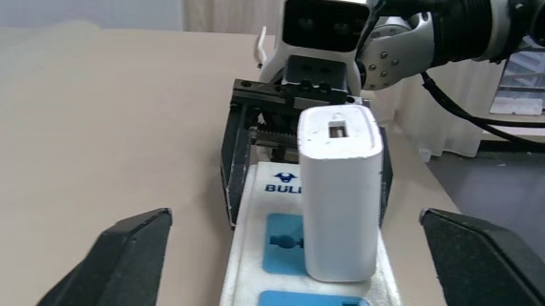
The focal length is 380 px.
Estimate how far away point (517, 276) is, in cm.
6.6
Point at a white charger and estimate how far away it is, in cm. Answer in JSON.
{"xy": [338, 192], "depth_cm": 10.2}
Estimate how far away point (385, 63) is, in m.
0.273
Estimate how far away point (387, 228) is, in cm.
20.8
